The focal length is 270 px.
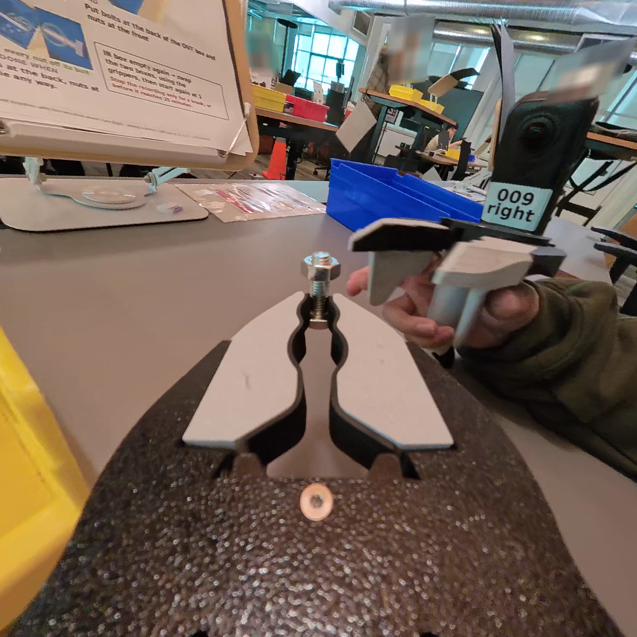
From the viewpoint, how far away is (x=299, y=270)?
363 millimetres

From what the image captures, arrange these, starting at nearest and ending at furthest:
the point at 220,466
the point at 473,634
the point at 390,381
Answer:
the point at 473,634
the point at 220,466
the point at 390,381

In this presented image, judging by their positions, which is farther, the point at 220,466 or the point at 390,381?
the point at 390,381

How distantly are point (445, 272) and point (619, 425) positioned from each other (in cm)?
25.9

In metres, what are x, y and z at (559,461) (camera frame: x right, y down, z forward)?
(0.197, 0.117, 0.218)

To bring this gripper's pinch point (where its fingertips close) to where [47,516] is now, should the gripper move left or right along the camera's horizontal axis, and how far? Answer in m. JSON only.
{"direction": "left", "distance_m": 0.090}

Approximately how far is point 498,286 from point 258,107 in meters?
2.098

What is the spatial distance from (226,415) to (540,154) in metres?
0.239

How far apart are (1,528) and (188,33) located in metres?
0.451

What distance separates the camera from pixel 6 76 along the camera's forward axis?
212 millimetres

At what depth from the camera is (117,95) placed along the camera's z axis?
10.29 inches

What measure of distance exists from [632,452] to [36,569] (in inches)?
15.14

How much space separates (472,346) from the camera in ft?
0.826

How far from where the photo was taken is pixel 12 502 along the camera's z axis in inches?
4.94

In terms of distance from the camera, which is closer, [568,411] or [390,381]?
[390,381]

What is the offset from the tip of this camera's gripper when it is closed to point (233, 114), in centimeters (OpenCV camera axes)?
(-11.0, -25.2, 20.1)

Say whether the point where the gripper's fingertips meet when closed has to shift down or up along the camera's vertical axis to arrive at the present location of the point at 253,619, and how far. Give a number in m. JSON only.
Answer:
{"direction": "down", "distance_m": 0.052}

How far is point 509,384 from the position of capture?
0.840 ft

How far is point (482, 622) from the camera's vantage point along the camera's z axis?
3.7 centimetres

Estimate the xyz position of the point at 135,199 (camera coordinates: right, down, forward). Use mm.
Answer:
(-269, -176, 394)

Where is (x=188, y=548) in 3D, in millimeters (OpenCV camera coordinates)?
(-21, 37, 43)

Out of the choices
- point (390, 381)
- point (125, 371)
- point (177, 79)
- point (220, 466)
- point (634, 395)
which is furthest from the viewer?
point (177, 79)

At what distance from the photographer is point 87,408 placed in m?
0.166

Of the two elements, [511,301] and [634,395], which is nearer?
[511,301]

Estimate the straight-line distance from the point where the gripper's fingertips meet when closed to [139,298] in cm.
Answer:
19.9

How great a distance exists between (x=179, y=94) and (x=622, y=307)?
1.230 metres

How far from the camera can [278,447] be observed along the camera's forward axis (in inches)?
2.80
